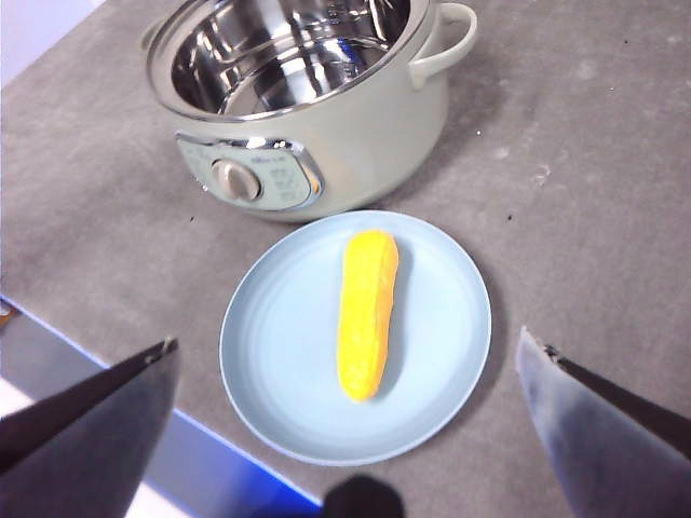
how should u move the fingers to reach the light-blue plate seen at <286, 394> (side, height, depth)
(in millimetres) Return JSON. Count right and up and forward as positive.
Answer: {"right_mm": -49, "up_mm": -152, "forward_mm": 183}
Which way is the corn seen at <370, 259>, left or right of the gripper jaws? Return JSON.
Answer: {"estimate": "right"}
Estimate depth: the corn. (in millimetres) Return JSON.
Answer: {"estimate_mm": 365}
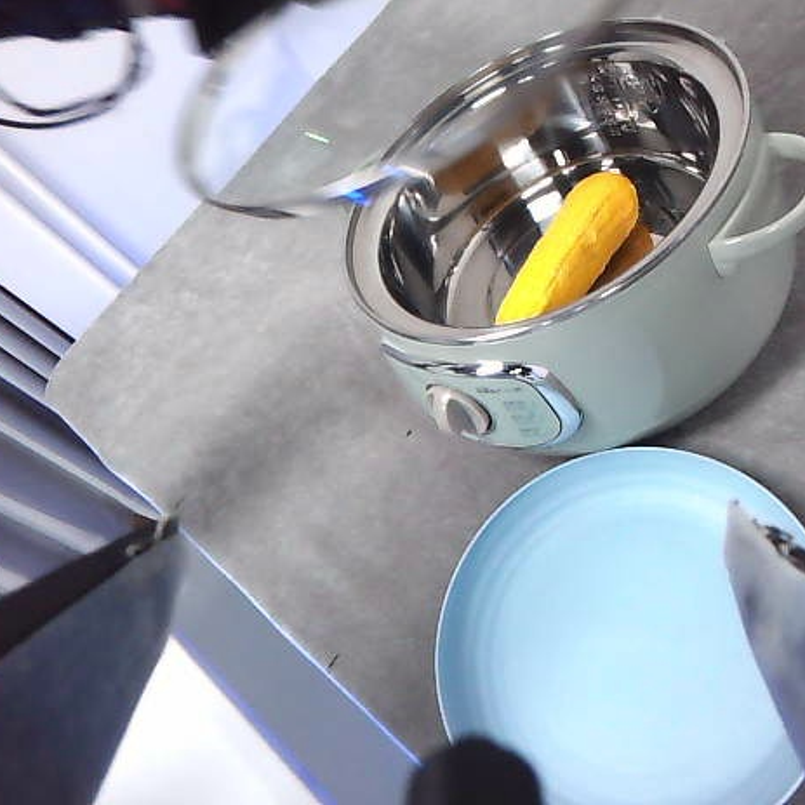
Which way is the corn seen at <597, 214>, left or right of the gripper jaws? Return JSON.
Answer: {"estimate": "right"}
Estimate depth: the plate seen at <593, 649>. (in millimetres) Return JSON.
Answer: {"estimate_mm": 87}
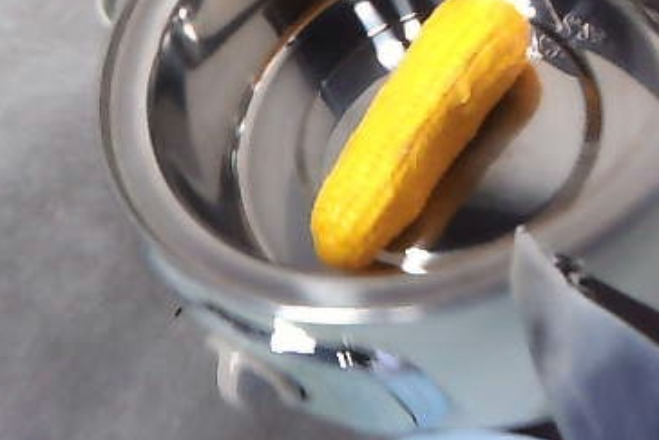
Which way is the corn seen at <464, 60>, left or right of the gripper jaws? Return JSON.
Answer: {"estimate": "right"}
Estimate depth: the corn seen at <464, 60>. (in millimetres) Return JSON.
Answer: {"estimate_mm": 327}
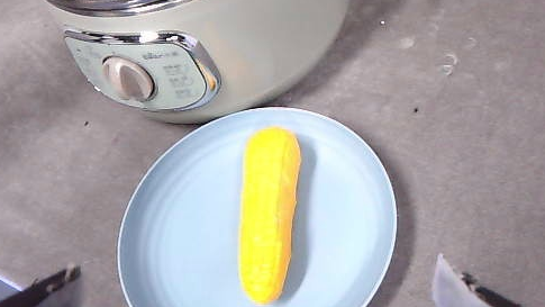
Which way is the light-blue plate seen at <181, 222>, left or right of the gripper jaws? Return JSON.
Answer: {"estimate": "left"}
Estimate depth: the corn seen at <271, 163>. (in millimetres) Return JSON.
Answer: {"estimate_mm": 363}
